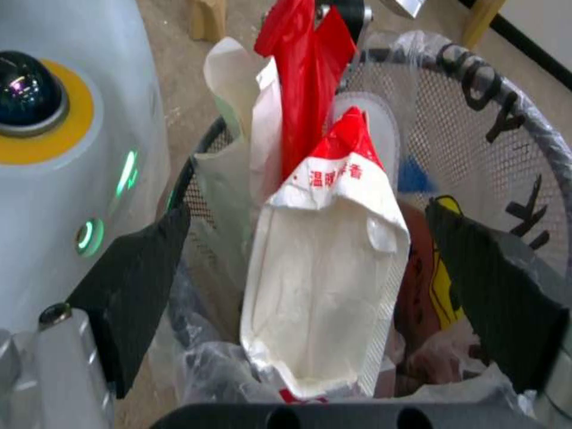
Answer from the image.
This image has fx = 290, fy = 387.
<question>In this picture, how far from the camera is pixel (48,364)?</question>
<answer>5.9 cm, roughly.</answer>
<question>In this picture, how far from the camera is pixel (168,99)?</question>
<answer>58.4 cm, roughly.</answer>
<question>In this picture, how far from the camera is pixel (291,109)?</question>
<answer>19.0 cm, roughly.</answer>
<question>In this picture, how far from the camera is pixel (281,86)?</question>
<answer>18.7 cm, roughly.</answer>
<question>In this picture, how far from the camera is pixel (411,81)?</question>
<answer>22.8 cm, roughly.</answer>
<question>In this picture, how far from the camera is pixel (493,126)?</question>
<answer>19.2 cm, roughly.</answer>
